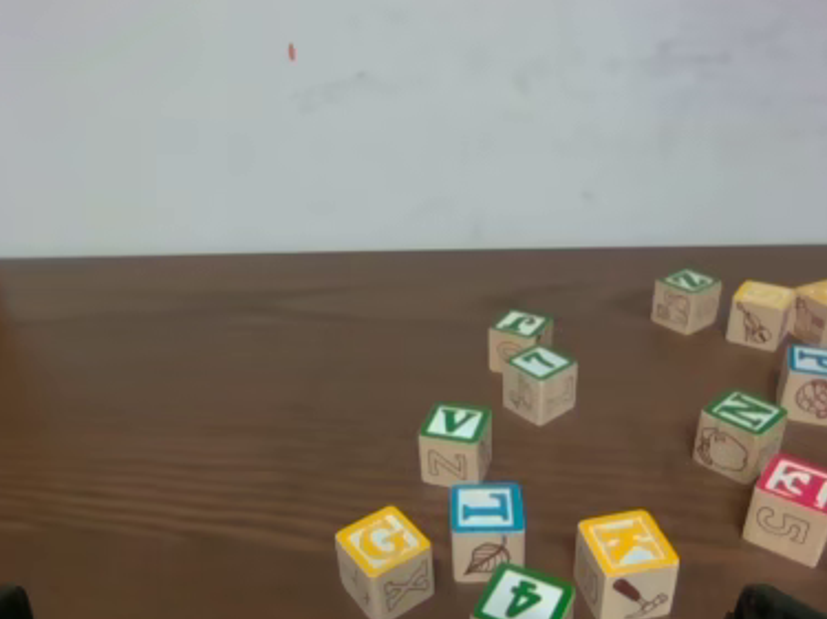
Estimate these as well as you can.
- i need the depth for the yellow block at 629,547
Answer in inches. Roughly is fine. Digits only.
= 11
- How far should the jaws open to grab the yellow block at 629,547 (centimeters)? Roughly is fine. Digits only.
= 3
